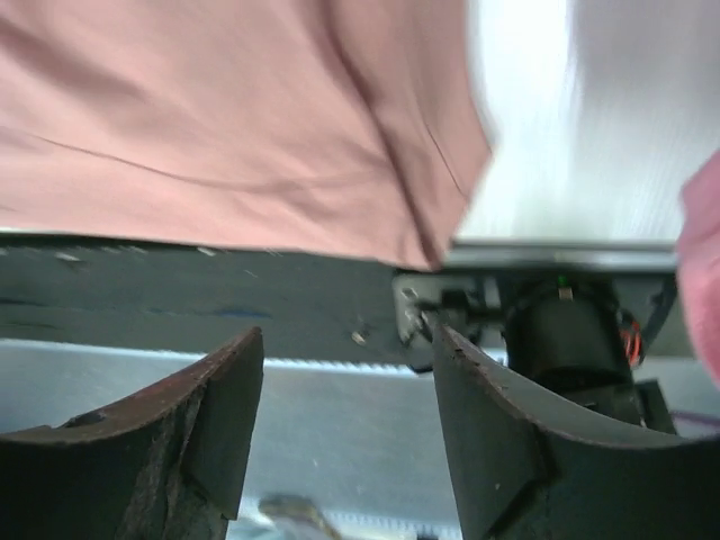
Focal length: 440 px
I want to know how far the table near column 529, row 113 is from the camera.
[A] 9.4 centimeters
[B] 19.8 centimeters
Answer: B
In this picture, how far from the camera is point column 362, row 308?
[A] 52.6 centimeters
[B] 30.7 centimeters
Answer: B
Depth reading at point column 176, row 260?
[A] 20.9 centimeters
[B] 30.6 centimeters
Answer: B
